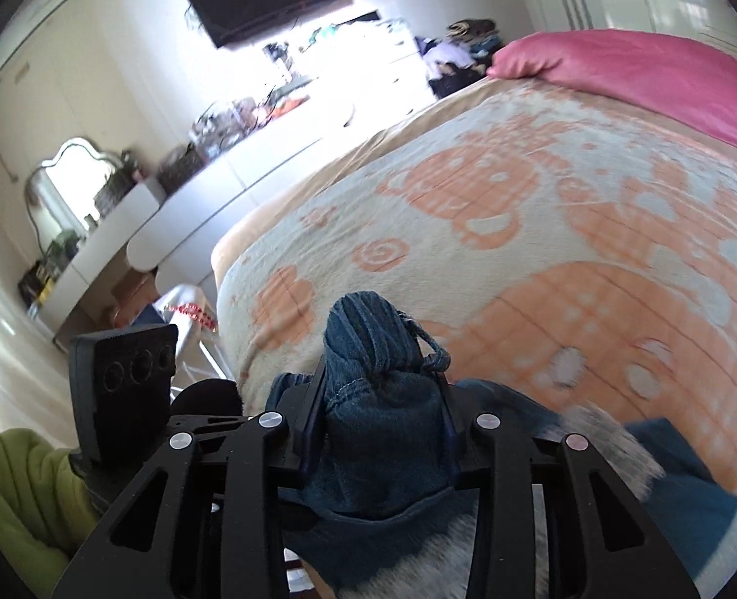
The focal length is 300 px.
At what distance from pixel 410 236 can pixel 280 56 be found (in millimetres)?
1478

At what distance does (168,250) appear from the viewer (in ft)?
3.556

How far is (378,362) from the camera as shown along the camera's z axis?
11.8 centimetres

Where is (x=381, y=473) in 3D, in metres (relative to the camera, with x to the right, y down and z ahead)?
(0.005, 0.068, 0.104)

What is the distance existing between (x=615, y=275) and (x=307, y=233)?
15.81 inches

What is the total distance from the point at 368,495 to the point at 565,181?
38.3 centimetres

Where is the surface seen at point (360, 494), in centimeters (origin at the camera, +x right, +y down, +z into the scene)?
(-0.4, 7.9, 10.4)

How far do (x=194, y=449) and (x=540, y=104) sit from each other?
709mm

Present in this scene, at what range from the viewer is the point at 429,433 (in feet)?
0.343

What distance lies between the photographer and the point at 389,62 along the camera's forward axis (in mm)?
1176

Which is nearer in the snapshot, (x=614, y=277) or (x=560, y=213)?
(x=614, y=277)

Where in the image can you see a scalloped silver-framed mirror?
(65, 184)

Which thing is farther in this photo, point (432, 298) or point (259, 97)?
point (259, 97)

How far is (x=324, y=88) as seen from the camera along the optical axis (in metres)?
1.165

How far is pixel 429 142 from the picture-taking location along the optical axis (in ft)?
1.674

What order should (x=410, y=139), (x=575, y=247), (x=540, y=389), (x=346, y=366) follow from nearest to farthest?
(x=346, y=366)
(x=540, y=389)
(x=575, y=247)
(x=410, y=139)

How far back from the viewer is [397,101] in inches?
51.22

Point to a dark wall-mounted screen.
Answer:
(268, 4)

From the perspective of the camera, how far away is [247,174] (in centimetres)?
114.9
